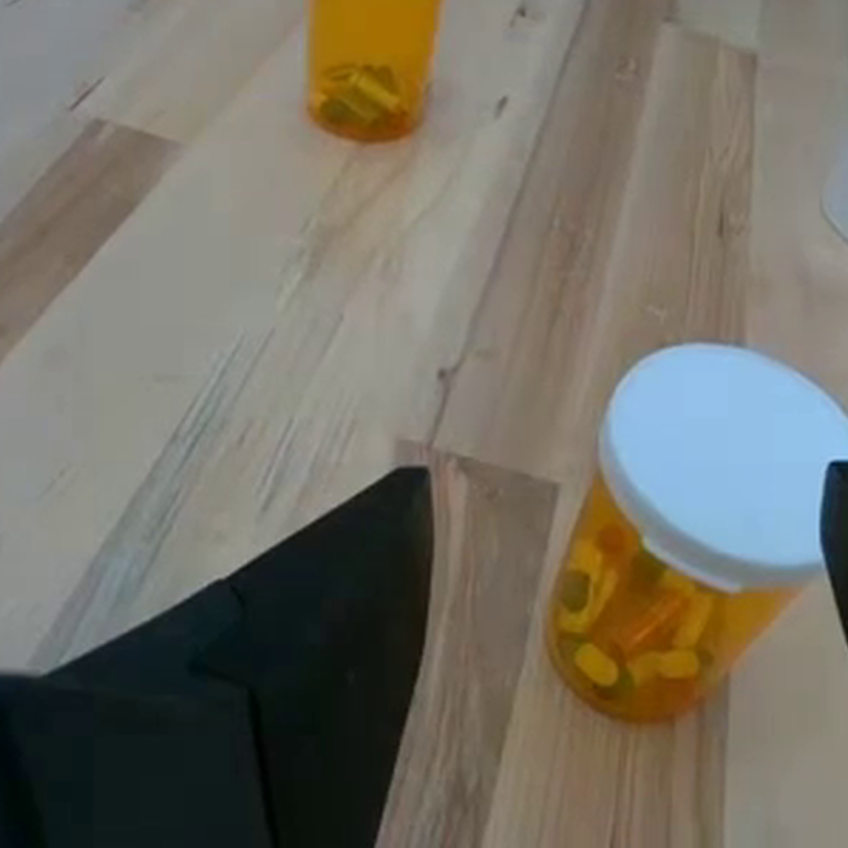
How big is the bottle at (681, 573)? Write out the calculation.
Physical size ≈ 7.8 cm
Edges: (626, 718), (765, 355)
Size in the image = √((765 − 626)² + (718 − 355)²) = 389 px
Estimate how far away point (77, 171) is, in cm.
26.4
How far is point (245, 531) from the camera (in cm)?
19.8
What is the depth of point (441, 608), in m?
0.196
